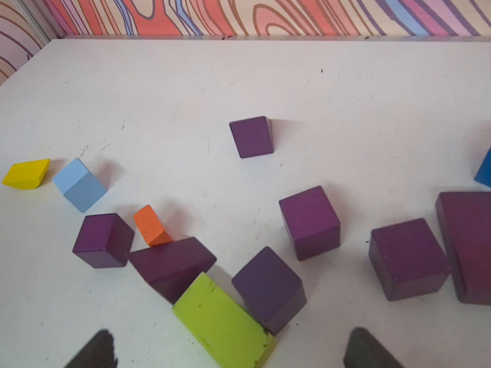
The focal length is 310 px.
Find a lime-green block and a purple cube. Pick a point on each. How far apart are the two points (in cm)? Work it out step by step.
Lime-green block: at (236, 341), depth: about 17.8 cm
Purple cube: at (267, 283), depth: about 17.7 cm
Offset across the image: about 3.6 cm
Depth offset = 17.8 - 17.7 = 0.1 cm
Distance = sqrt(offset across the image^2 + depth offset^2) = sqrt(3.6^2 + 0.1^2) = 3.6 cm
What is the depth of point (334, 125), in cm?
27.4
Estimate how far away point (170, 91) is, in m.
0.379
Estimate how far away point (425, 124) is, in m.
0.247
